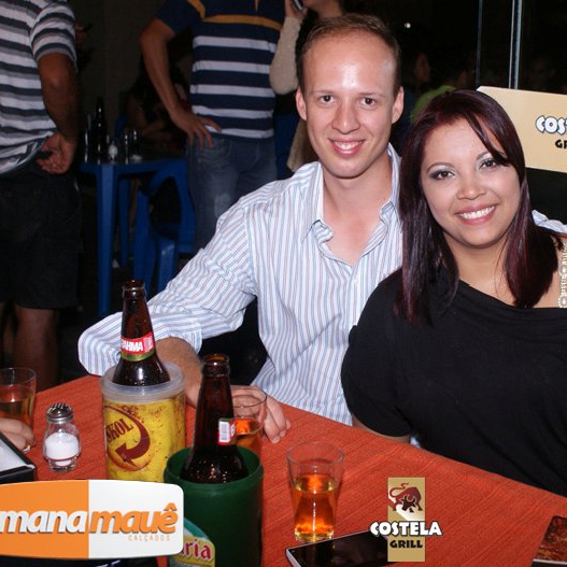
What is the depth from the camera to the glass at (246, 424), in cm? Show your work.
Edges: (251, 393), (251, 450)
Real size across the view ≈ 8.1 cm
Size in the image = 450 − 393 = 57 px
Focal length ≈ 990 px
Distance from the camera = focal length × real size ÷ size in the image = 990 × 8.1 ÷ 57 = 140.7 cm
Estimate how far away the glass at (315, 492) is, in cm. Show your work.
Edges: (314, 442), (314, 543)
Real size across the view ≈ 12.6 cm
Size in the image = 543 − 442 = 101 px
Distance from the camera = focal length × real size ÷ size in the image = 990 × 12.6 ÷ 101 = 123.5 cm
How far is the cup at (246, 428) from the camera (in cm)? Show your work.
Edges: (253, 395), (256, 454)
Real size across the view ≈ 8.4 cm
Size in the image = √((256 − 253)² + (454 − 395)²) = 59 px
Distance from the camera = focal length × real size ÷ size in the image = 990 × 8.4 ÷ 59 = 140.9 cm
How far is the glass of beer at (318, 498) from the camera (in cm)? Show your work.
Edges: (314, 441), (314, 542)
Real size across the view ≈ 12.6 cm
Size in the image = 542 − 441 = 101 px
Distance from the camera = focal length × real size ÷ size in the image = 990 × 12.6 ÷ 101 = 123.5 cm
